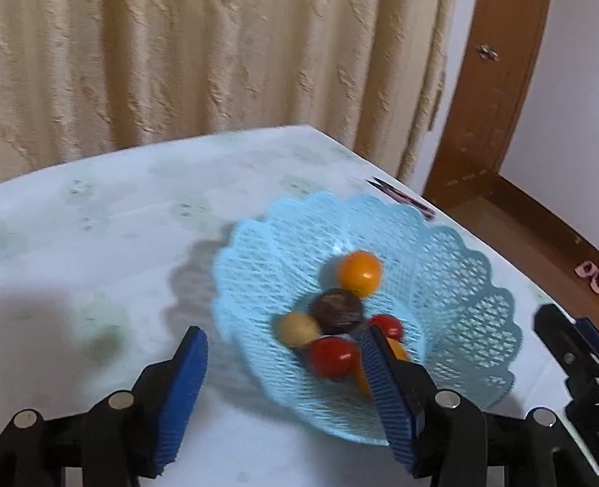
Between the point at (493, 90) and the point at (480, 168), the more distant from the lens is the point at (480, 168).
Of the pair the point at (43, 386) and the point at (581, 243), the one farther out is the point at (581, 243).
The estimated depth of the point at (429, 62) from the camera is 0.821 m.
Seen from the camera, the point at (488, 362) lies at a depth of 0.199 m.
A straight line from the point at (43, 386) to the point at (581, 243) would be 2.524 m long.
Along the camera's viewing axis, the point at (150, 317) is 0.234 m out.
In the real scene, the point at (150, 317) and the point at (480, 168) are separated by 2.117 m, point to point.
